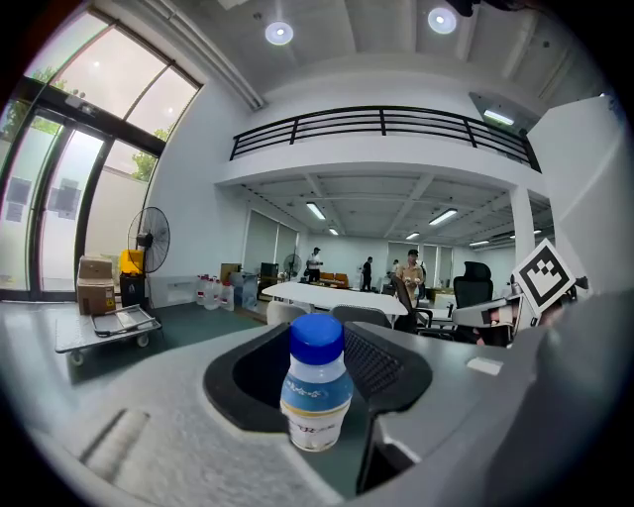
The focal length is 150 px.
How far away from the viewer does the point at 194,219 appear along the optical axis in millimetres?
2382

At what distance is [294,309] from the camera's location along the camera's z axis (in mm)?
889

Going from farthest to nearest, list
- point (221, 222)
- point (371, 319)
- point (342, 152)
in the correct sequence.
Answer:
1. point (221, 222)
2. point (342, 152)
3. point (371, 319)

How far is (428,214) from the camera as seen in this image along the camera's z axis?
3736 millimetres

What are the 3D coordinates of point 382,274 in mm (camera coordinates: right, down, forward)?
(2733, 982, 5809)

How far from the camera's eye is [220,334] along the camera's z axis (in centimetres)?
157.8

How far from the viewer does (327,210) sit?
4.583 metres

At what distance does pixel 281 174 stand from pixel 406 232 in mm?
5366

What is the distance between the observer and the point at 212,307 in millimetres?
2227

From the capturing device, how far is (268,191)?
368.6cm

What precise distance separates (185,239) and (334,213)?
3.955m

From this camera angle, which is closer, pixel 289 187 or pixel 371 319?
pixel 371 319

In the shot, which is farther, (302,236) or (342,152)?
(302,236)

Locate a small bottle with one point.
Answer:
(317, 394)

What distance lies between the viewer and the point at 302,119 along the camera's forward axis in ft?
7.700

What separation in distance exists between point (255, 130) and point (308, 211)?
2.966 meters

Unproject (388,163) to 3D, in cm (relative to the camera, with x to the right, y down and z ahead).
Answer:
(95.8, -115.3, 170.3)

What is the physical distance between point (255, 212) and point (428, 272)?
6.987 meters
